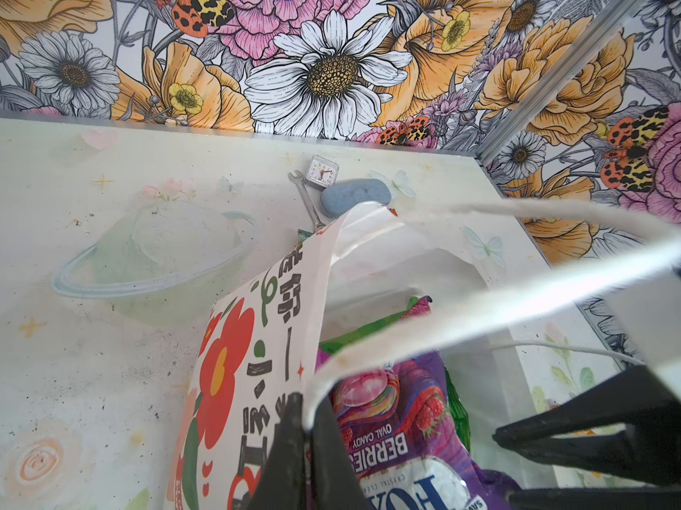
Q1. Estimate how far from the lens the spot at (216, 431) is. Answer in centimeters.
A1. 14.7 centimeters

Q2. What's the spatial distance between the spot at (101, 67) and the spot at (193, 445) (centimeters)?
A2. 56.1 centimeters

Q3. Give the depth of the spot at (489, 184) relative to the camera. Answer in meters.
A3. 0.831 meters

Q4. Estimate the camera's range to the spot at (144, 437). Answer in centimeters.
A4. 28.9 centimeters

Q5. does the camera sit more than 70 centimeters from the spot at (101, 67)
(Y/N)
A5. N

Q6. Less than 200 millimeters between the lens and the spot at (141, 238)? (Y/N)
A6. N

